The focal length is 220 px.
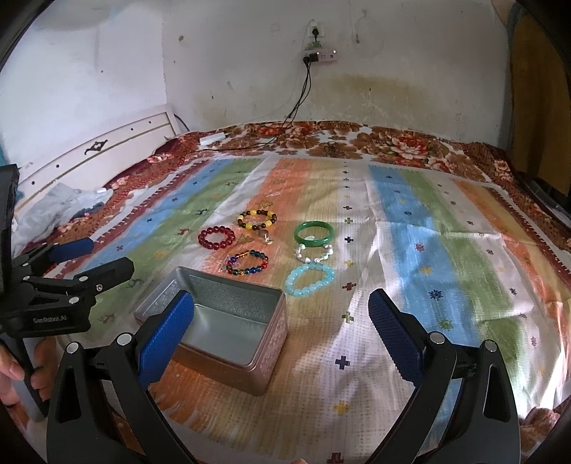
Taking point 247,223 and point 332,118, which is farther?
point 332,118

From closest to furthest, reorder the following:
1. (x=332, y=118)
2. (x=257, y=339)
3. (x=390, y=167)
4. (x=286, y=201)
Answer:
(x=257, y=339) < (x=286, y=201) < (x=390, y=167) < (x=332, y=118)

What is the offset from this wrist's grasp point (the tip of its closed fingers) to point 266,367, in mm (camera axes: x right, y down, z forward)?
(-17, 82, 41)

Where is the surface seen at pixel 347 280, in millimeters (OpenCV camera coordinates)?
(92, 67, 305)

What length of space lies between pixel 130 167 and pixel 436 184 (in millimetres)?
1275

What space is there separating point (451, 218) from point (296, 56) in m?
1.012

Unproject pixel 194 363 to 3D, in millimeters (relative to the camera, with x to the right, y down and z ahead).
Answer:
(-87, 126, 174)

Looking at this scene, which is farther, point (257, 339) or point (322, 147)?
point (322, 147)

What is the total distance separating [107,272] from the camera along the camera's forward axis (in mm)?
114

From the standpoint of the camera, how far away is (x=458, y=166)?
71.7 centimetres

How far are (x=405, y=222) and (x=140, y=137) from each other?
1.279m

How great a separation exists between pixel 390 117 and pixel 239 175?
2.714ft

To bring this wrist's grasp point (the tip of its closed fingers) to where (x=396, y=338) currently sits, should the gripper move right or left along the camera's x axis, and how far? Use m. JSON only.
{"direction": "right", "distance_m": 0.046}

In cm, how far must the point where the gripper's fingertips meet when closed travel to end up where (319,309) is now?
15.4

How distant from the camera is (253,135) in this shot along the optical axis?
1.032 meters

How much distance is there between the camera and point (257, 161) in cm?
76.7

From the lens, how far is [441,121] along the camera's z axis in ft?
2.679

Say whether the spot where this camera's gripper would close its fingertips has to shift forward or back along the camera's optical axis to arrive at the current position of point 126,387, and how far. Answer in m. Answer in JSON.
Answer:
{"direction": "back", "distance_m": 0.089}

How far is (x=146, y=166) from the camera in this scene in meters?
0.846

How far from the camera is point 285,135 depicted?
0.991 meters

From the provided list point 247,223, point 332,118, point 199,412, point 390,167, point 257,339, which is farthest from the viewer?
point 332,118

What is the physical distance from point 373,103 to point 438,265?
36.81 inches

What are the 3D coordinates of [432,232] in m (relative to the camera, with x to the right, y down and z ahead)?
(0.305, -0.003, 0.378)

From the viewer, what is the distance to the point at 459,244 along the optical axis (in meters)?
0.342

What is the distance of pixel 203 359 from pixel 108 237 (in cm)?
47.1

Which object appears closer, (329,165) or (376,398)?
(376,398)

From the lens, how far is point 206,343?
227mm
